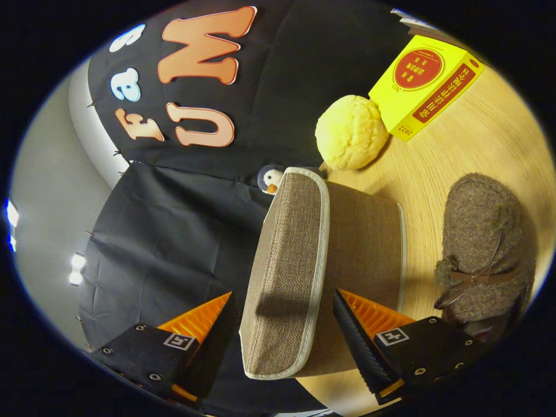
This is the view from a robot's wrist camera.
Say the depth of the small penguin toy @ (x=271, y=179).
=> Its depth is about 20.7 inches.
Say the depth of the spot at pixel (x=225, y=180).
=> Its depth is about 43.0 inches.
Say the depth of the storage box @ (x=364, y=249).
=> Its depth is about 6.9 inches.
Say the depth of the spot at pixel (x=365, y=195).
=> Its depth is about 8.2 inches.
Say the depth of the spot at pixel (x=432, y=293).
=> Its depth is about 4.8 inches.
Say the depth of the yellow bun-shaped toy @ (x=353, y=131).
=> Its depth is about 10.3 inches.
